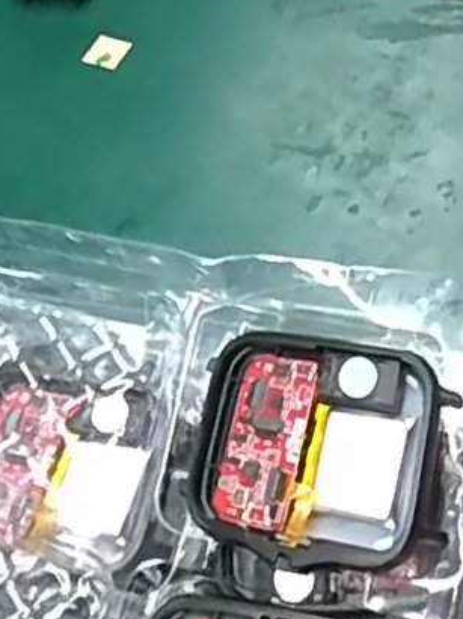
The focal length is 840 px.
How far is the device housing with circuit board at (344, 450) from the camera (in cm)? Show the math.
Edge pixels: (206, 401), (461, 401)
Real span ≈ 4.6 cm
Span in the image = 461 - 206 = 255 px
Depth = focal length * real span / span in the image = 840 * 4.6 / 255 = 15.2 cm
